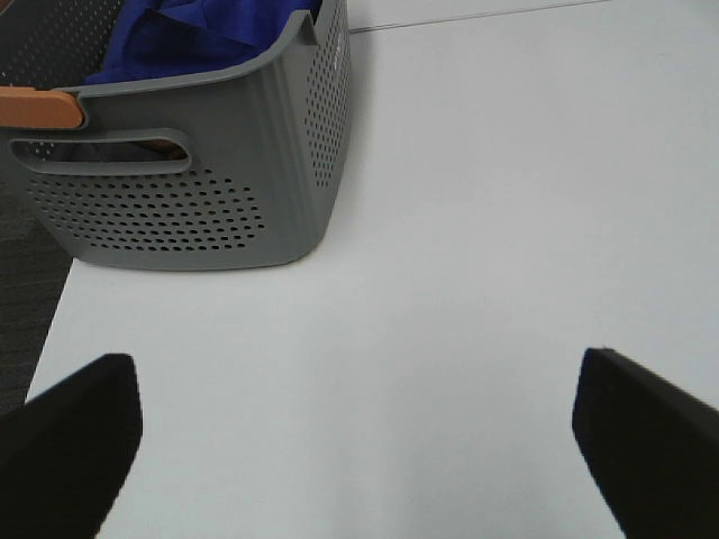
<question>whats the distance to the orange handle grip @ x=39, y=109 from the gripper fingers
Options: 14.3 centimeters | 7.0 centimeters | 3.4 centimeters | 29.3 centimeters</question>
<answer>29.3 centimeters</answer>
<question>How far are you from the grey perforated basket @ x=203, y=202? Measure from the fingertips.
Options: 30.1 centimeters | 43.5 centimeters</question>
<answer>30.1 centimeters</answer>
